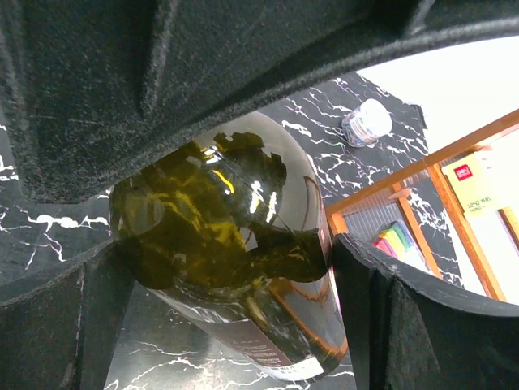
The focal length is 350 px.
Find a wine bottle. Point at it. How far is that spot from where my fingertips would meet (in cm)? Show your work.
Where the fingertips would meet: at (235, 240), depth ≈ 14.9 cm
Wine bottle: at (219, 223), depth ≈ 10.1 cm
Forward = object depth − fingertip depth = 10.1 − 14.9 = -4.8 cm
Right of the fingertips ≈ -0.2 cm
Down from the fingertips ≈ -1.0 cm
Total distance = √(forward² + right² + down²) = √((-4.8)² + (-0.2)² + (-1.0)²) = 4.9 cm
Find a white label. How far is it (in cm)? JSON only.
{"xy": [307, 369], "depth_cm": 17.5}
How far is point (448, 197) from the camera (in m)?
0.323
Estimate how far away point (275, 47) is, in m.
0.062
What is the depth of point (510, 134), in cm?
29.6
